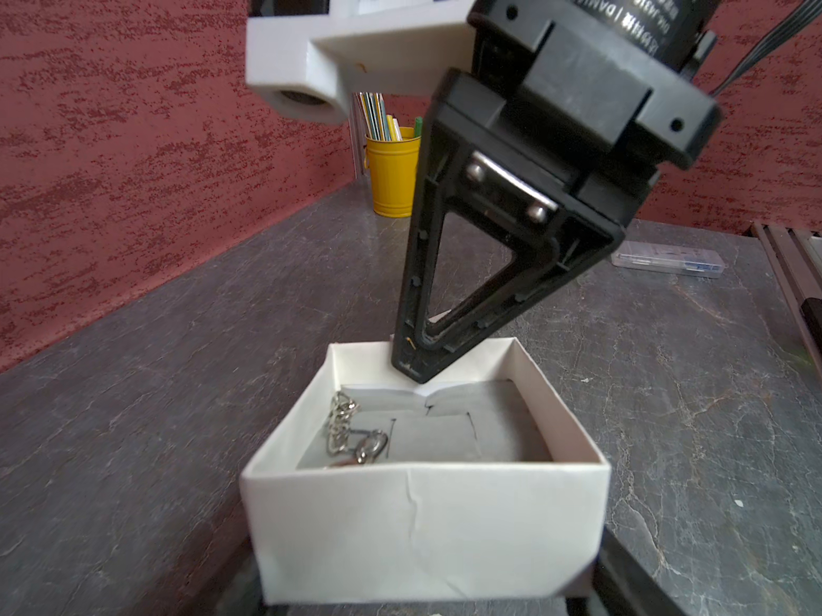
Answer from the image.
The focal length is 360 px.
The gap between the jaw tips and the box near (393, 532) is about 2.9 cm.
